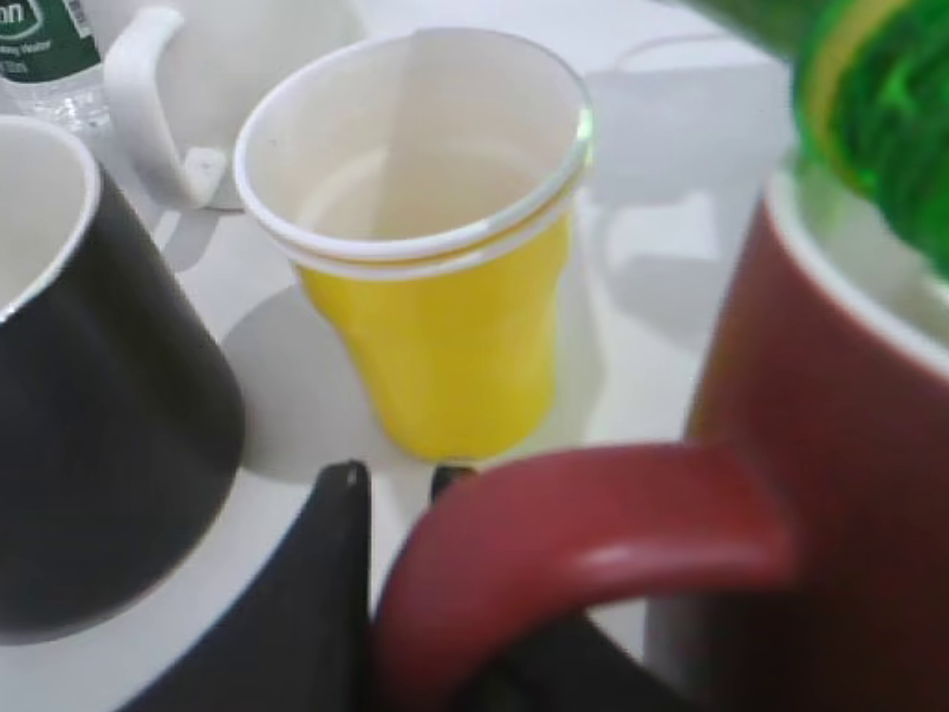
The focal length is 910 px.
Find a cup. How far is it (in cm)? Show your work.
Position in the image: (411, 168)
Opposite edges: (351, 46), (554, 367)
Size in the image = √((554 − 351)² + (367 − 46)²) = 380 px
Physical size ≈ 8.8 cm
Distance from the camera = focal length × physical size / size in the image = 910 × 8.8 / 380 = 21.1 cm
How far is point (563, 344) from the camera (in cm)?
24.3
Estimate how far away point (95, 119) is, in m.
0.362
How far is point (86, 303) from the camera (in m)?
0.177
